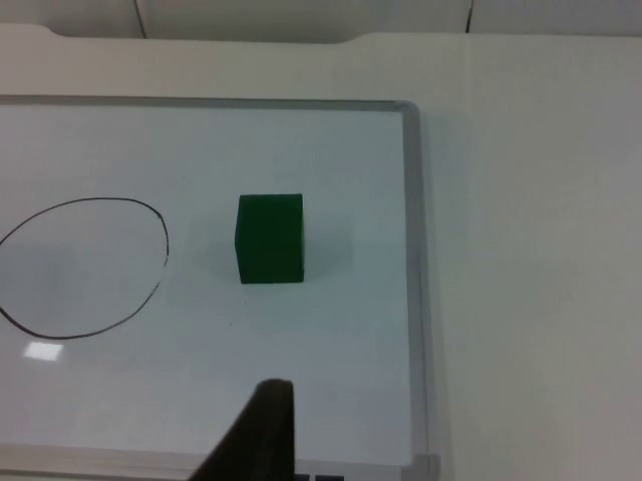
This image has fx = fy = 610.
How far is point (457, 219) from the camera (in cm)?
51.2
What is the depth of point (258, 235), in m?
0.44
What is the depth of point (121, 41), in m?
0.73
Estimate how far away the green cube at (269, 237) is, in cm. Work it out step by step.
Real span ~ 6.7 cm
Edge pixels: (269, 194), (269, 283)
Apparent span = 283 - 194 = 89 px
Depth = focal length * real span / apparent span = 610 * 6.7 / 89 = 45.9 cm
